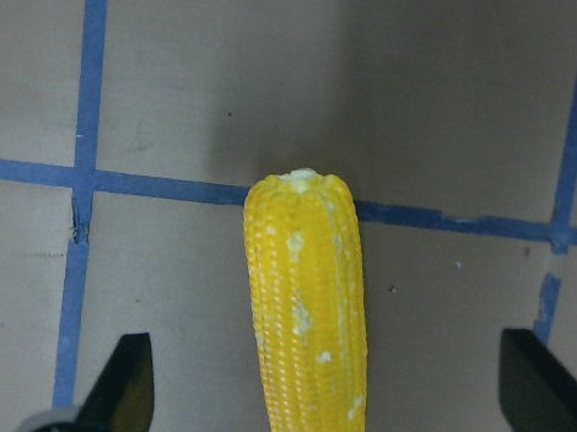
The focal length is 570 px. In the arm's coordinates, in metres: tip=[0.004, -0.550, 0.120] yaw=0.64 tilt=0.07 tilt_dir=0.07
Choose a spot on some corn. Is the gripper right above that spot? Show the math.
Corn: at (302, 243)
Where the gripper would land: (297, 255)
Error right in the picture ~ 0.002 m
Error up in the picture ~ 0.005 m
Picture right, in the arm's axes = (cos(yaw), sin(yaw)) = (cos(0.64), sin(0.64)) = (0.802, 0.597)
Picture up, in the arm's axes = (-sin(yaw), cos(yaw)) = (-0.597, 0.802)
Move = error right * picture right + error up * picture up = 0.002 * (0.802, 0.597) + 0.005 * (-0.597, 0.802) = (-0.001, 0.005) m
Target = tip + move = (0.004, -0.550) + (-0.001, 0.005) = (0.003, -0.545) m
Length of the move = sqrt((-0.001)**2 + 0.005**2) = 0.005 m
Lined up (within 0.02 m)? 0.005 < 0.02, so yes
